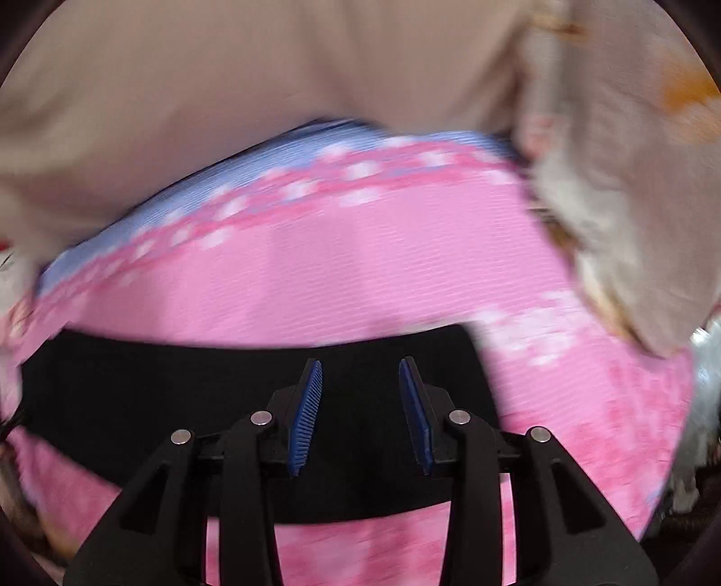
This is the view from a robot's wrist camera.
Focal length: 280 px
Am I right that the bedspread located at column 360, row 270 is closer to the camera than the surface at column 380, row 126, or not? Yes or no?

yes

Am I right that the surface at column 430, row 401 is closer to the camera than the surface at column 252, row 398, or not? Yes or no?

yes

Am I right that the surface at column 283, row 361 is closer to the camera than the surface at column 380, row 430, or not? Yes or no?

no

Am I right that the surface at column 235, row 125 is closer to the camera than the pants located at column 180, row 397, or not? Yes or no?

no

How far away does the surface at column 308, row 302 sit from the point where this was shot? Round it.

The camera is separated from the surface at column 308, row 302 by 27 cm.

